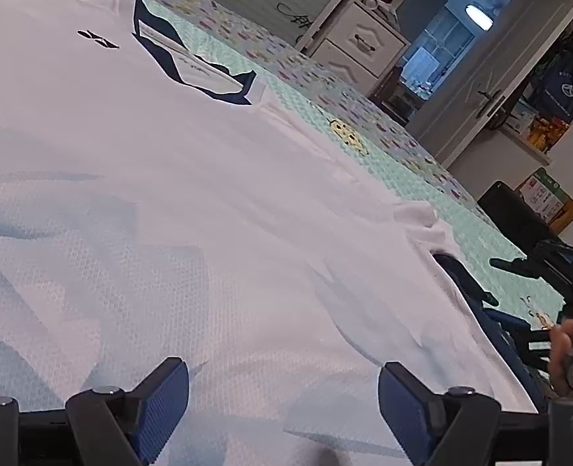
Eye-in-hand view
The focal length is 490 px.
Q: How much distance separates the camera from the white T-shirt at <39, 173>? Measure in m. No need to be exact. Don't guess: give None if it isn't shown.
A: 0.2
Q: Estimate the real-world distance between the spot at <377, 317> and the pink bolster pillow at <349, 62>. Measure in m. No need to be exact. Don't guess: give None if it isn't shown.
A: None
